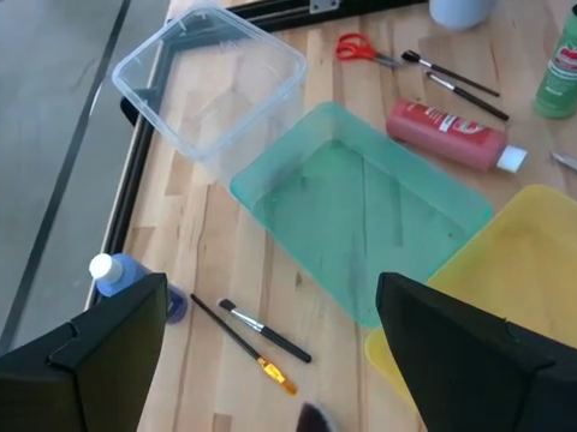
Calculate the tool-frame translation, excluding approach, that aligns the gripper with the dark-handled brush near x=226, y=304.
2.8 centimeters left; 22.1 centimeters down

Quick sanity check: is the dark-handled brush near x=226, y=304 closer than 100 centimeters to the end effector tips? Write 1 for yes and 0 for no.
1

